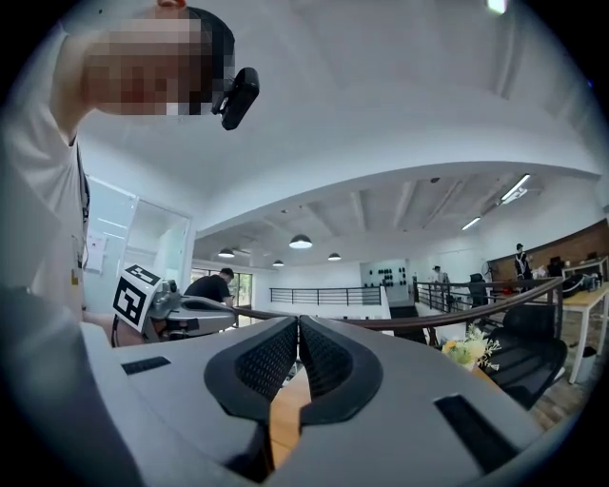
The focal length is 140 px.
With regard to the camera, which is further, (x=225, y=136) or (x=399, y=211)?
(x=399, y=211)

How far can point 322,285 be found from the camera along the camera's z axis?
21.653 ft

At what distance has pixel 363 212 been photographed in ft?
15.702

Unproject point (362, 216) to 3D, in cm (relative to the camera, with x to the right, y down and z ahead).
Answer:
(207.5, -95.2, 490.6)

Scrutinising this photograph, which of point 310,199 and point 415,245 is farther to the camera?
point 415,245

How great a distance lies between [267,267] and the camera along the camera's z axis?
6563 millimetres

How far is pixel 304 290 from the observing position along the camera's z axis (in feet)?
22.471

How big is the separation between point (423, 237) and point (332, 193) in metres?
6.423

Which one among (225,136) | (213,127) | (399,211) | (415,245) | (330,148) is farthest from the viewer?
(415,245)

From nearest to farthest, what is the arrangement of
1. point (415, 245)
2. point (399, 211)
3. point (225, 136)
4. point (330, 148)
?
point (330, 148) → point (225, 136) → point (399, 211) → point (415, 245)

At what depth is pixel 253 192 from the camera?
5.781ft

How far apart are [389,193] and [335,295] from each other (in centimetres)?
486.4

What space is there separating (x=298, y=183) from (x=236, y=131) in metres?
1.738

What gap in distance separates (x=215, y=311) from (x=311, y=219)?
4.732m

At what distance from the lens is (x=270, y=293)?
7251mm

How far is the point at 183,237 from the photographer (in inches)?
78.74

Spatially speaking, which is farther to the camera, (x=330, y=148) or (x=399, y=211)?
(x=399, y=211)

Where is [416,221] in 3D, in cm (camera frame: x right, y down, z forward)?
(452.0, -87.8, 491.2)

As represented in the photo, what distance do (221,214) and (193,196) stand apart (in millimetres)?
827

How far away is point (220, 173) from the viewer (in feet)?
7.894

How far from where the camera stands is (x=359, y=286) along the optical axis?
6.178 metres

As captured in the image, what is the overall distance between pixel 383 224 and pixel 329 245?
253.5cm

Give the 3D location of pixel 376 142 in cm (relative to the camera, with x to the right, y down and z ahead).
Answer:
(73.0, -102.0, 119.1)
